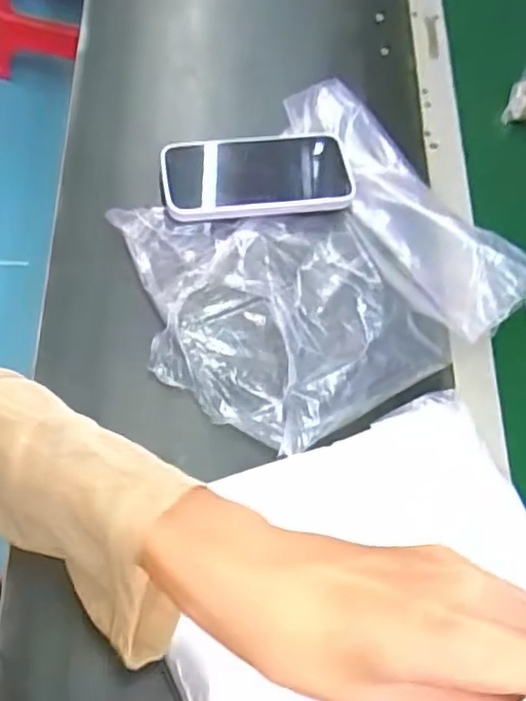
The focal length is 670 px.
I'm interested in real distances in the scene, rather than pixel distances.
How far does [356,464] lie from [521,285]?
0.559 feet

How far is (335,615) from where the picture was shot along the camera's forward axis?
21.7 cm

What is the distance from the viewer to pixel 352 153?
23.58 inches

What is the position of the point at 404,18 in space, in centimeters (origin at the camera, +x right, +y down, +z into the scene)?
(12.2, -29.8, 69.8)

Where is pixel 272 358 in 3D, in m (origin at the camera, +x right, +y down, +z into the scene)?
(0.004, 0.009, 0.501)

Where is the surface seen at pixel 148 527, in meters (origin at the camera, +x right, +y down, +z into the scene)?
(-0.046, 0.071, 0.254)

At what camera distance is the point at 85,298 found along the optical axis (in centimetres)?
52.3

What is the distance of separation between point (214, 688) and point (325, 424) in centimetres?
18.7

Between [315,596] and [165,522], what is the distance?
0.07 m

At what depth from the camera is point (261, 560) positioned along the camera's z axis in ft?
0.79

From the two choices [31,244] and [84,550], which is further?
[31,244]

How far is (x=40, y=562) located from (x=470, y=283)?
1.152ft

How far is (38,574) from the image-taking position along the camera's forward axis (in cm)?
36.8

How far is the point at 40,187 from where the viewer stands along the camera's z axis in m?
1.70

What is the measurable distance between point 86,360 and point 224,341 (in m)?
0.12

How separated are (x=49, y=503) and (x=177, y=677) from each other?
0.14 meters

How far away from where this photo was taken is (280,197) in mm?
553

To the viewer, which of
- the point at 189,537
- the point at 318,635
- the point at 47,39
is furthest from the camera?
the point at 47,39

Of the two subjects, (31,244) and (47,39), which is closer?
(47,39)

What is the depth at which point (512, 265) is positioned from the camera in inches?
20.03

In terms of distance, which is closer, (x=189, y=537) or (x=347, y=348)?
(x=189, y=537)

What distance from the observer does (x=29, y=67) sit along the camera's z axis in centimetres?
152.4

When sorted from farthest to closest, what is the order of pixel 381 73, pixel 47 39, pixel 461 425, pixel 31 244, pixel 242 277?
pixel 31 244
pixel 47 39
pixel 381 73
pixel 242 277
pixel 461 425
